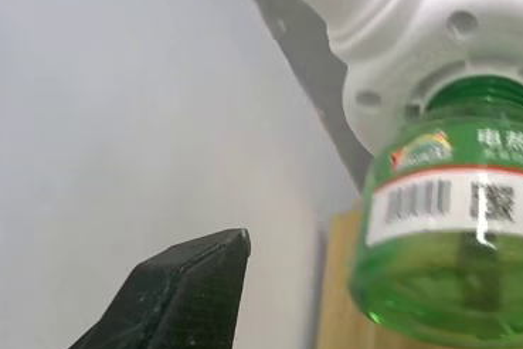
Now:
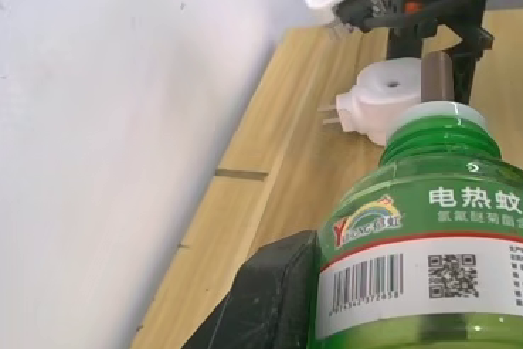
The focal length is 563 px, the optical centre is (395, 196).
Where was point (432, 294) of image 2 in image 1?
moved
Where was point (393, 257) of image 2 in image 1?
moved
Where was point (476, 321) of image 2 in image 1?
moved
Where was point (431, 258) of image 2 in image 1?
moved
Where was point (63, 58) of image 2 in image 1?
hidden
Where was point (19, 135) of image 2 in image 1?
out of view
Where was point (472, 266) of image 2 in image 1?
moved
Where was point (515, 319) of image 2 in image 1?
moved
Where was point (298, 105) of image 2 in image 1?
hidden
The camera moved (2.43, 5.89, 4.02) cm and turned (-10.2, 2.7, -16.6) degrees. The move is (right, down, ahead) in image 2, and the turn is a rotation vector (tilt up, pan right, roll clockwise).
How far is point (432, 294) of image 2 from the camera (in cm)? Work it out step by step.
In image 1: it moved, so can't triangulate
Depth: about 6.8 cm
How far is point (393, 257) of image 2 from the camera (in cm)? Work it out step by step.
In image 1: it moved, so can't triangulate
Depth: about 7.2 cm
